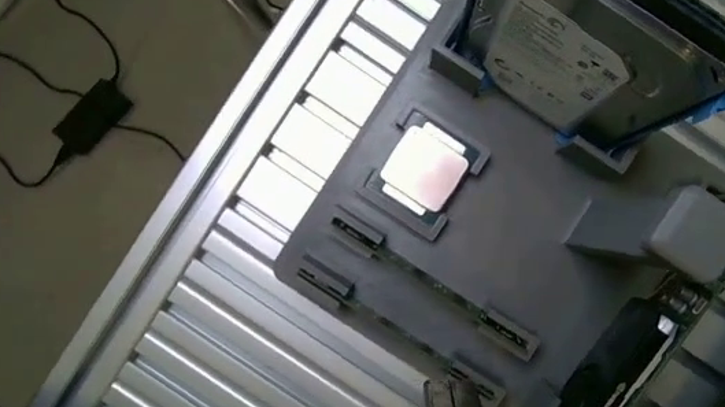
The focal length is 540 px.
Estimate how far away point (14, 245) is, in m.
1.23
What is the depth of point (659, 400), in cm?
34.7
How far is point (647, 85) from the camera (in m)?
0.22
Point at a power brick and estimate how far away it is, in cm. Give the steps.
Position in the image: (93, 113)
Edge pixels: (65, 145), (119, 91)
Span in the image = sqrt((119 - 65)^2 + (145 - 91)^2) = 76 px
True span: about 17.4 cm
Distance = focal length * true span / span in the image = 540 * 17.4 / 76 = 123.6 cm
